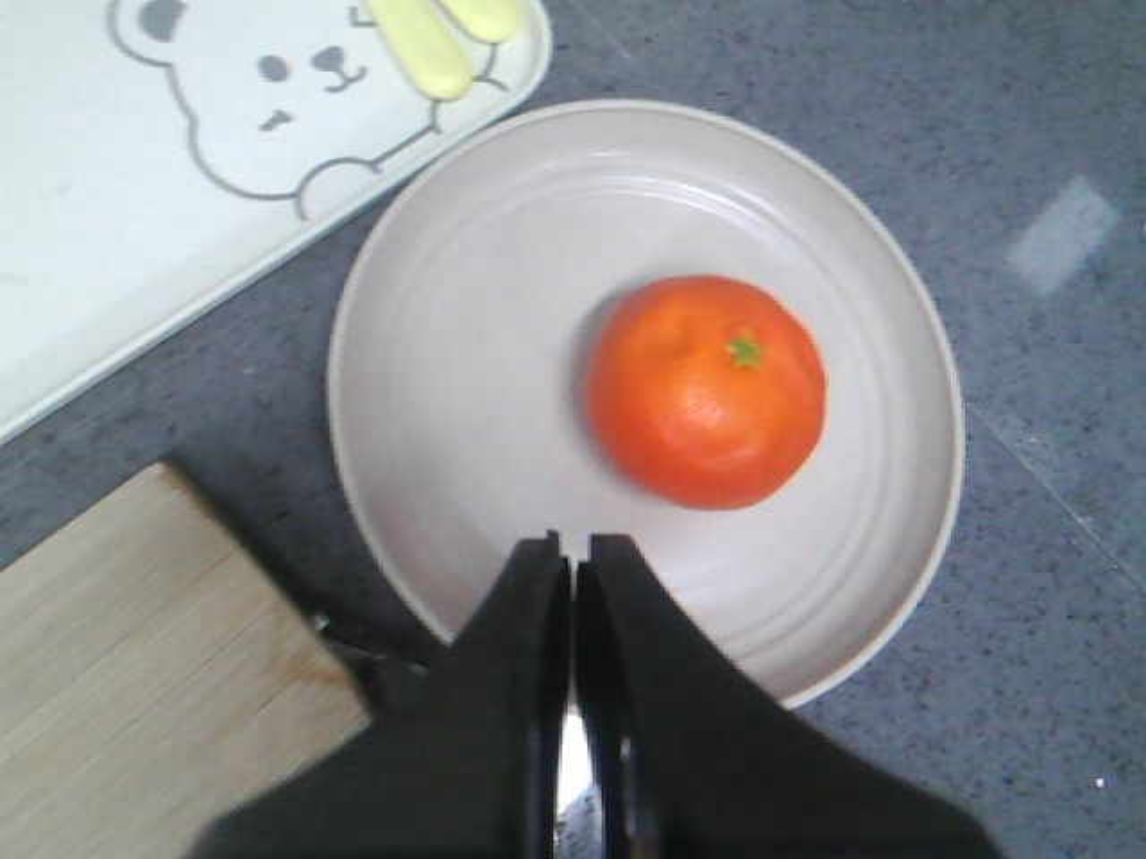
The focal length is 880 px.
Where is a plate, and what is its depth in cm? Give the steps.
Position in the image: (484, 285)
Endpoints: (336, 329), (962, 449)
Size in the image = √((962 - 336)² + (449 - 329)²) = 637 px
Actual size ≈ 19.7 cm
Distance = focal length · actual size / size in the image = 880 · 19.7 / 637 = 27.2 cm
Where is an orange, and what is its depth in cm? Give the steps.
Position in the image: (706, 383)
Endpoints: (601, 338), (814, 445)
Size in the image = √((814 - 601)² + (445 - 338)²) = 238 px
Actual size ≈ 6.8 cm
Distance = focal length · actual size / size in the image = 880 · 6.8 / 238 = 25.1 cm
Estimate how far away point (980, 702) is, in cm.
28.8
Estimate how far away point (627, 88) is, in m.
0.320
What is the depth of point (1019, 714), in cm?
28.9
